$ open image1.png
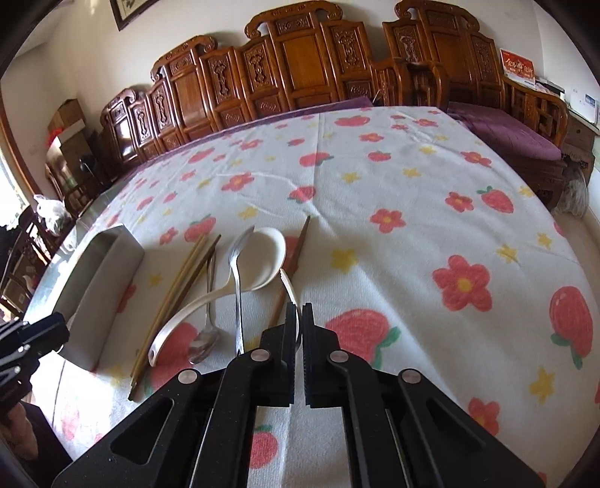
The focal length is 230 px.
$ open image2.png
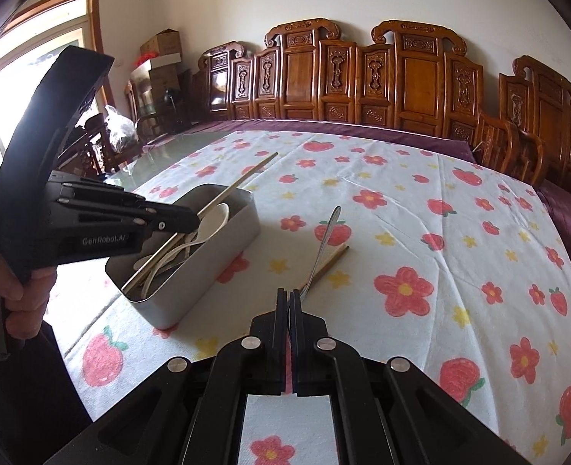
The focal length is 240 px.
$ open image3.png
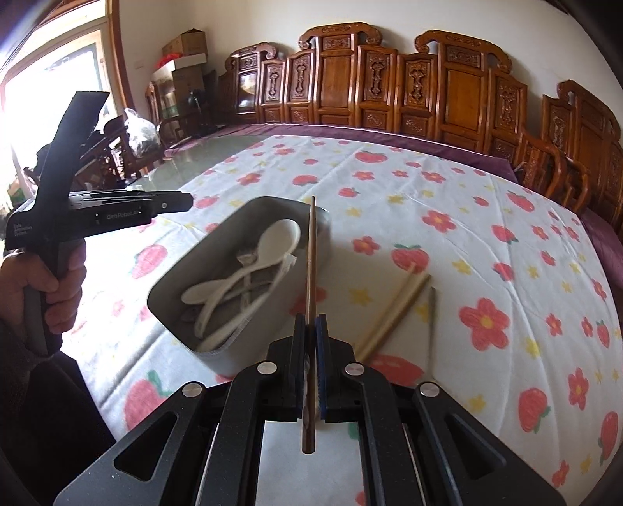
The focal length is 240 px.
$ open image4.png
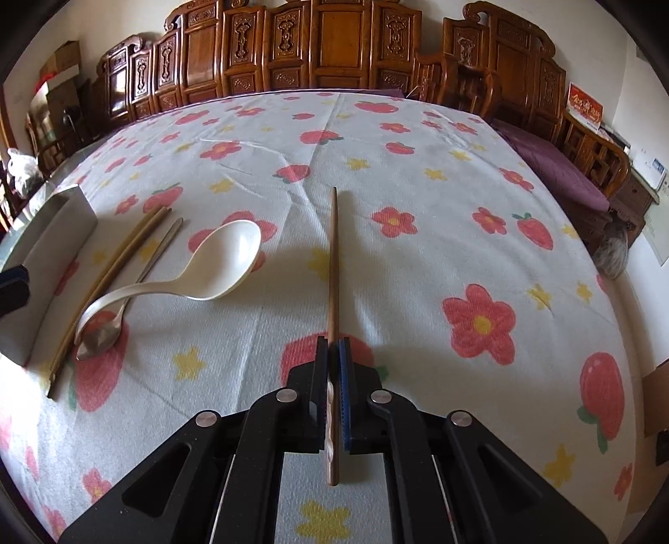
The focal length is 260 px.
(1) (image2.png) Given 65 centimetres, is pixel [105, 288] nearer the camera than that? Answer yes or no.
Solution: Yes.
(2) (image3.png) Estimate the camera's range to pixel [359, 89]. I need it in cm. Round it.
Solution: 104 centimetres.
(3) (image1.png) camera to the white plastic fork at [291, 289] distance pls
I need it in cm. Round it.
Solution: 19 centimetres.
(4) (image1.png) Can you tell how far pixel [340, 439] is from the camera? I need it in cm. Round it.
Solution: 11 centimetres.
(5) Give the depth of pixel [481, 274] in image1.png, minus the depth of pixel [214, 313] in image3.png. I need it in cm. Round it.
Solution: -10 centimetres.
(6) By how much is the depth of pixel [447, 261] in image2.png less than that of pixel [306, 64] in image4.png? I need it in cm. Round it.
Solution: 59 centimetres.
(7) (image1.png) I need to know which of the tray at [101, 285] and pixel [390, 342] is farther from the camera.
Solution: The tray at [101, 285].
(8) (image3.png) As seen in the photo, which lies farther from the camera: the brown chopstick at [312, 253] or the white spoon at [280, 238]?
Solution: The white spoon.
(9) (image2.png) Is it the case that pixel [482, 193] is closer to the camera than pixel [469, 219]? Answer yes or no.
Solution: No.
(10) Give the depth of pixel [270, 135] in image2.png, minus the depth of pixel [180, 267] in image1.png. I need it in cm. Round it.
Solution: 46 centimetres.
